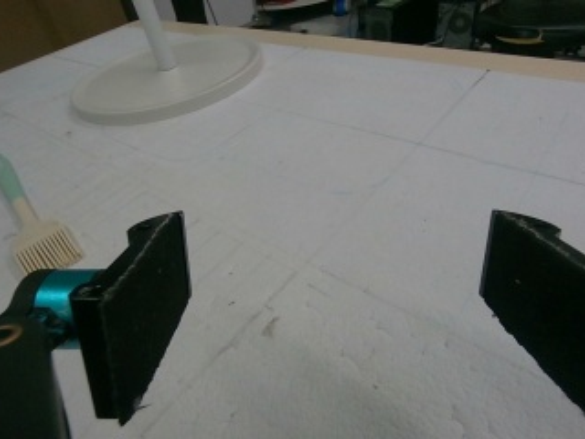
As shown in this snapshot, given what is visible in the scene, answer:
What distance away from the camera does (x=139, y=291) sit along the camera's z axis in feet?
0.249

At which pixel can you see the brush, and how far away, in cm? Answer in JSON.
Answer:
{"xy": [30, 224], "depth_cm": 26.4}

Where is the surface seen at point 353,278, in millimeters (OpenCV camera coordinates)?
(29, 29, 191)

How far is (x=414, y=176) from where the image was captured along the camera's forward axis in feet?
0.795

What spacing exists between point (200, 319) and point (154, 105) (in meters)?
0.242

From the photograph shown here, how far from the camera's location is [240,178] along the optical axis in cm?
26.9

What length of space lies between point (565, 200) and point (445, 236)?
69 mm

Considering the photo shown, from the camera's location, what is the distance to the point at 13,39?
1597mm

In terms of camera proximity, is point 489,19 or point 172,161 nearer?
point 172,161

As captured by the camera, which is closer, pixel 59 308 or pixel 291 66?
pixel 59 308

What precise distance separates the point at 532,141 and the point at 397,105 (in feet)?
0.333

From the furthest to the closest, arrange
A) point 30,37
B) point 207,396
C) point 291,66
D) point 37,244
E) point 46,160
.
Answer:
point 30,37
point 291,66
point 46,160
point 37,244
point 207,396

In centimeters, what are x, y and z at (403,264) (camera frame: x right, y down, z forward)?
(5.4, 2.2, 19.3)

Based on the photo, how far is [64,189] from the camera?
11.67 inches

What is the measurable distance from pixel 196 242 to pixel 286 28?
285.2 cm

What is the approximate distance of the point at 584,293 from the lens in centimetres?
6.7

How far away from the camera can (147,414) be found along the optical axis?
0.515ft

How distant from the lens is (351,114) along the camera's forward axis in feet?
1.026
